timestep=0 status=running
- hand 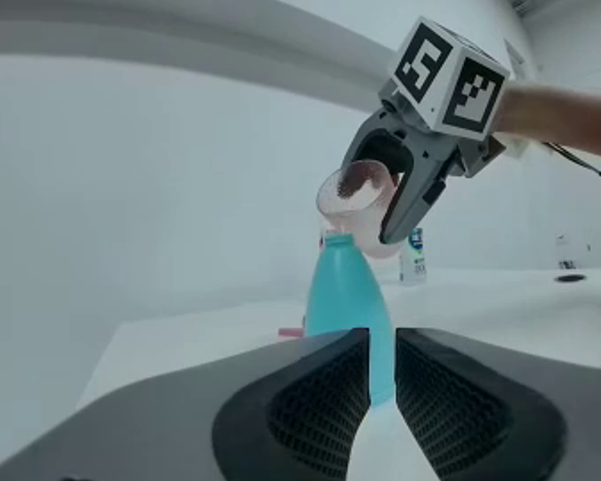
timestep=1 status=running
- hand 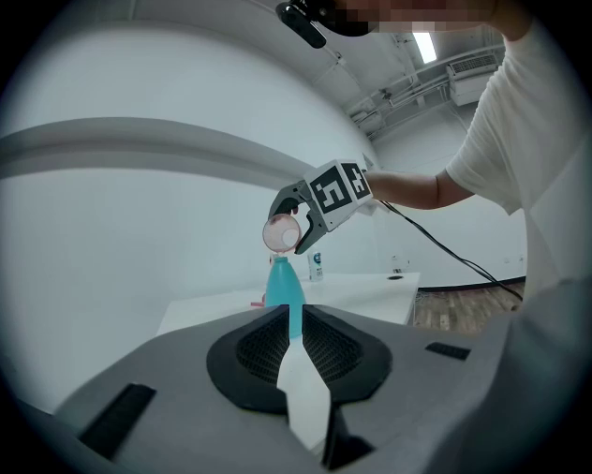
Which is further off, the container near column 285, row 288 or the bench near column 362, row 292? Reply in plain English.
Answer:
Ranking the container near column 285, row 288 and the bench near column 362, row 292 by depth, the farther comes out as the bench.
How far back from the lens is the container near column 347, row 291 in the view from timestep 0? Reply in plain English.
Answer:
The camera sees the container near column 347, row 291 in the view from timestep 0 at a depth of 210 mm.
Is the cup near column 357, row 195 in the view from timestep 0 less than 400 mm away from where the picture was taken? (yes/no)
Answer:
yes
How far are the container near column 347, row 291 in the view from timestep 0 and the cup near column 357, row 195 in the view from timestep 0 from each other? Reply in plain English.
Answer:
As the crow flies, the container near column 347, row 291 in the view from timestep 0 to the cup near column 357, row 195 in the view from timestep 0 is 97 mm.
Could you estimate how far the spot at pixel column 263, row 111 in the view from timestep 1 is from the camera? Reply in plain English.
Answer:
The depth of the spot at pixel column 263, row 111 in the view from timestep 1 is 747 mm.
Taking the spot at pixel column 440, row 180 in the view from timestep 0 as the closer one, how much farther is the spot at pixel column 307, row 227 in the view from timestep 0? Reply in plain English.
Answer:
The range offset of the spot at pixel column 307, row 227 in the view from timestep 0 beyond the spot at pixel column 440, row 180 in the view from timestep 0 is 561 mm.
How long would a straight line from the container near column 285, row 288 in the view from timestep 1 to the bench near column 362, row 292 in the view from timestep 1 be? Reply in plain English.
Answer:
As the crow flies, the container near column 285, row 288 in the view from timestep 1 to the bench near column 362, row 292 in the view from timestep 1 is 305 mm.
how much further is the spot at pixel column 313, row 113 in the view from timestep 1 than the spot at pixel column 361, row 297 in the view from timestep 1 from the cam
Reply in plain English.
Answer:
The spot at pixel column 313, row 113 in the view from timestep 1 is farther from the camera than the spot at pixel column 361, row 297 in the view from timestep 1 by 787 mm.
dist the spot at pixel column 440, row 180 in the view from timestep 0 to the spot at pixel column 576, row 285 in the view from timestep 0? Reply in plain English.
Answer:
The spot at pixel column 440, row 180 in the view from timestep 0 and the spot at pixel column 576, row 285 in the view from timestep 0 sit about 400 mm from each other.
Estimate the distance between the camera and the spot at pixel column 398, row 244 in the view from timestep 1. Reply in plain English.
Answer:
The spot at pixel column 398, row 244 in the view from timestep 1 is at a depth of 2053 mm.
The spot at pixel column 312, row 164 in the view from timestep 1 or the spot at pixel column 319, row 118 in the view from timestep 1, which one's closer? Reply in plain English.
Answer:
Between the spot at pixel column 319, row 118 in the view from timestep 1 and the spot at pixel column 312, row 164 in the view from timestep 1, the one more in the foreground is the spot at pixel column 312, row 164 in the view from timestep 1.
